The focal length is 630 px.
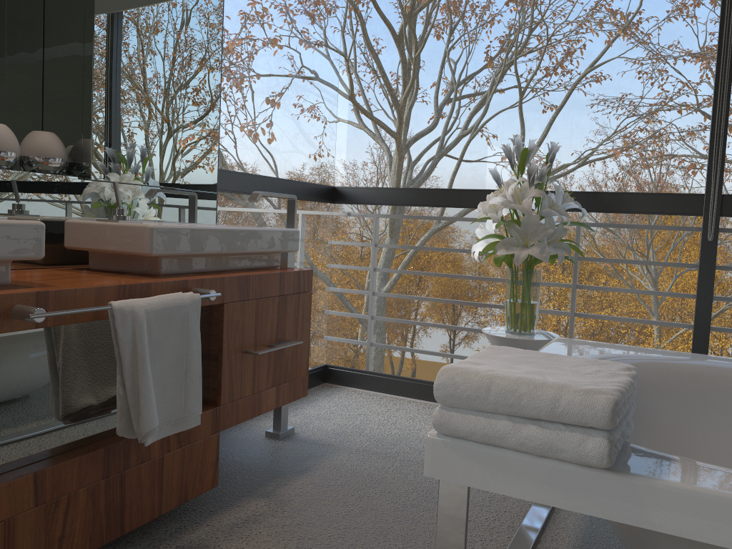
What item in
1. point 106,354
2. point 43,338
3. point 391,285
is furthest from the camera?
point 391,285

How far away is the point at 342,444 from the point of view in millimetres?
2538

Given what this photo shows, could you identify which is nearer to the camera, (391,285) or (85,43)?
(85,43)

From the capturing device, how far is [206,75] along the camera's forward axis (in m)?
2.45

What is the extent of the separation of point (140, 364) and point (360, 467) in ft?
3.54

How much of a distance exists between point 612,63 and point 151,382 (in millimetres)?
4360

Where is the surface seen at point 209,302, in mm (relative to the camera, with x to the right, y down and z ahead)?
(-461, 99, 1862)

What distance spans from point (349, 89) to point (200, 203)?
1677cm

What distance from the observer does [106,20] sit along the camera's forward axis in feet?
6.56

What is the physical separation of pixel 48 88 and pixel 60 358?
40.9 inches

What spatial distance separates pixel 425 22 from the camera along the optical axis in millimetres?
14826

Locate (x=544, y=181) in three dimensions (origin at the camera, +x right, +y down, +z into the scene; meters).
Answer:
(0.72, -0.35, 2.55)

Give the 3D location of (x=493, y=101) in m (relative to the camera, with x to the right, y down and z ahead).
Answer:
(1.04, -1.35, 5.14)

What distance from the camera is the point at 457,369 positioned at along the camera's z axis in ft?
3.78

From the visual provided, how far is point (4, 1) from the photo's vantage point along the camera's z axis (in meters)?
1.94

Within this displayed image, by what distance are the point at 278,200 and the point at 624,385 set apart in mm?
14240

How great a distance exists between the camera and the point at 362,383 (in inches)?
134

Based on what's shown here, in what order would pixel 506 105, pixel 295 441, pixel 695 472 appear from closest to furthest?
pixel 695 472 < pixel 295 441 < pixel 506 105

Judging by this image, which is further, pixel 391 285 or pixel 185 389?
pixel 391 285

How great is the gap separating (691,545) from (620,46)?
4.16 metres

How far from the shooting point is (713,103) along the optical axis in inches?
102

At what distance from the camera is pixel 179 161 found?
233 centimetres

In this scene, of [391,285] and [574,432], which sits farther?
[391,285]
